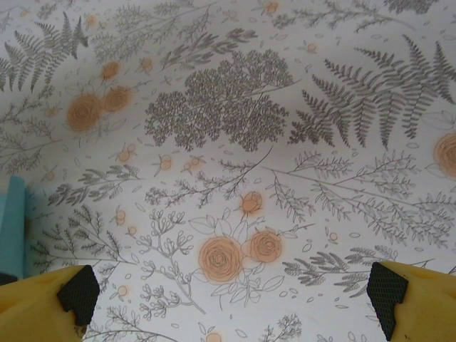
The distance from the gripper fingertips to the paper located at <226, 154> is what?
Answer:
~0.178 m
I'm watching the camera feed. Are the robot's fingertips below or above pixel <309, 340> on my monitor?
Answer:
above
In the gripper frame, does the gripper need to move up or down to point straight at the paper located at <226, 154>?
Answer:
down
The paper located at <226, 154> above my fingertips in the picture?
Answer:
yes
